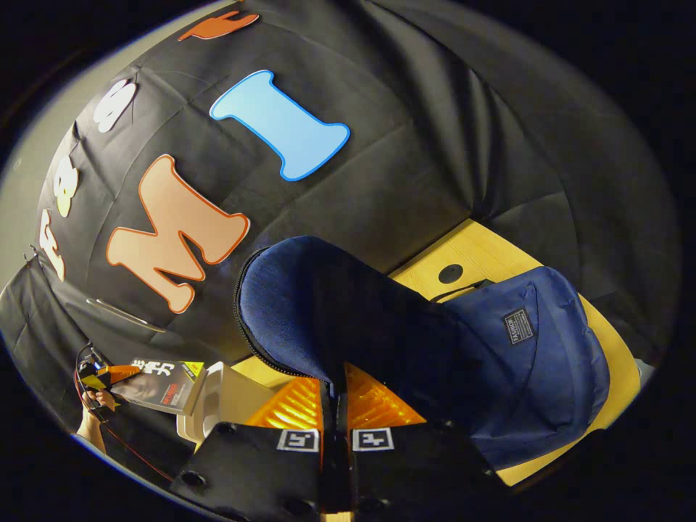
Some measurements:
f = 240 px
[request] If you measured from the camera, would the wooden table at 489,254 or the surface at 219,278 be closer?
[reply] the wooden table at 489,254
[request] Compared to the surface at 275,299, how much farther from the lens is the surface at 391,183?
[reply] about 30.8 cm
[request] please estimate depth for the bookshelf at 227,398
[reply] about 34.5 cm
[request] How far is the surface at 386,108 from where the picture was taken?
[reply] about 34.7 cm
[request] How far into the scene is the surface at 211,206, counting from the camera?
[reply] about 40.1 cm
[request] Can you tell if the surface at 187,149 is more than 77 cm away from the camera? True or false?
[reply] false
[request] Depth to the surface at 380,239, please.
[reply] about 49.2 cm
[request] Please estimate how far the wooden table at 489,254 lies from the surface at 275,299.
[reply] about 42.3 cm
